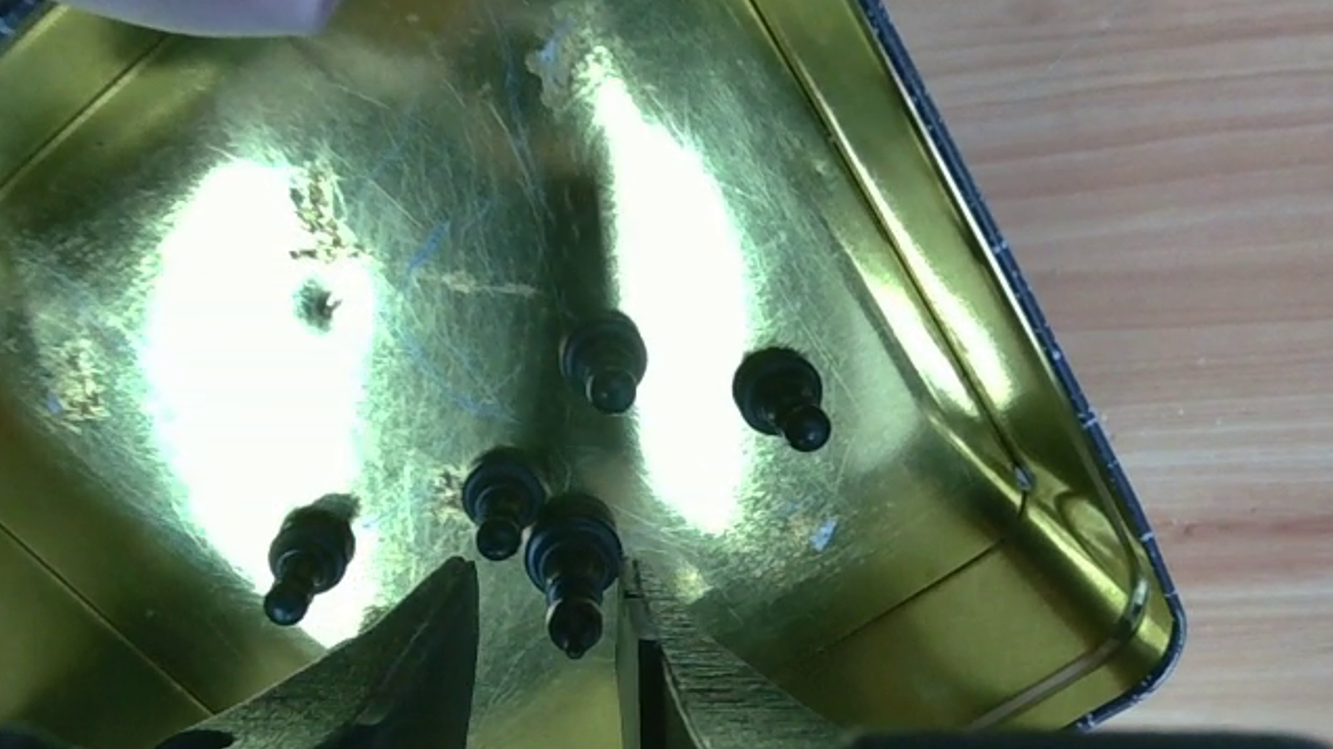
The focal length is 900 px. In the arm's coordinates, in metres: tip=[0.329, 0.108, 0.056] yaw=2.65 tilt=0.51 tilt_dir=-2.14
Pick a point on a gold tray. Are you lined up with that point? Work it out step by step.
Gold tray: at (38, 383)
Spot straight below the gripper: (545, 517)
Error right in the image ≈ -0.094 m
Error up in the image ≈ 0.027 m
Image right, in the arm's axes = (cos(yaw), sin(yaw)) = (cos(2.65), sin(2.65)) = (-0.882, 0.472)
Image up, in the arm's axes = (-sin(yaw), cos(yaw)) = (-0.472, -0.882)
Move = error right * image right + error up * image up = -0.094 * (-0.882, 0.472) + 0.027 * (-0.472, -0.882) = (0.070, -0.068) m
Target = tip + move = (0.329, 0.108) + (0.070, -0.068) = (0.399, 0.040) m
Length of the move = sqrt(0.070^2 + (-0.068)^2) = 0.098 m
Lined up (within 0.02 m)? 0.098 >= 0.02, so no
